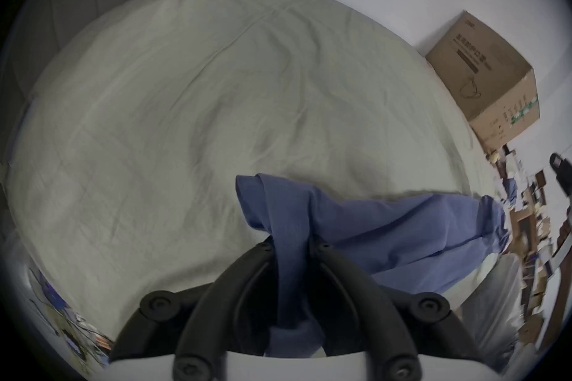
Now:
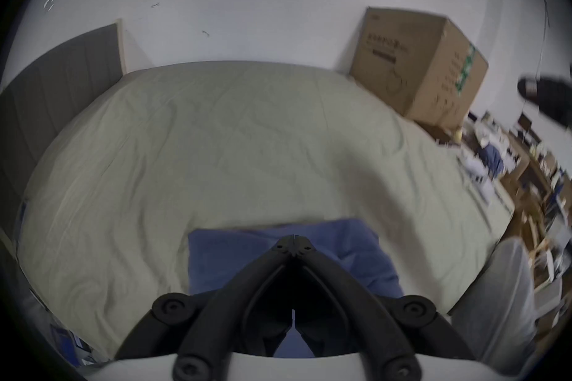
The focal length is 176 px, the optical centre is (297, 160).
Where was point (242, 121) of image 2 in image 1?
[383, 67]
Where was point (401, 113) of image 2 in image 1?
[467, 119]
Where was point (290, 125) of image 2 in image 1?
[417, 91]
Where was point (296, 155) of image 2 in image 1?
[431, 123]
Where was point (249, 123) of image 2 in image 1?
[389, 72]
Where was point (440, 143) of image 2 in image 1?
[486, 158]
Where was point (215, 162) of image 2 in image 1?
[383, 99]
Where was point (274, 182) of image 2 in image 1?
[428, 142]
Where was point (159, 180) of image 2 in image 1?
[334, 94]
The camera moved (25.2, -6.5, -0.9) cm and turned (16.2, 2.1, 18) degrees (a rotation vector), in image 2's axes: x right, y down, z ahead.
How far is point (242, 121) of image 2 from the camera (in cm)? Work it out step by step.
Same point in image 1: (383, 67)
Lens distortion: too large to triangulate
Depth by eye: about 39.9 cm
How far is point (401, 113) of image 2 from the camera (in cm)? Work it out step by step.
Same point in image 1: (467, 119)
Lens distortion: too large to triangulate
Depth by eye: about 66.9 cm
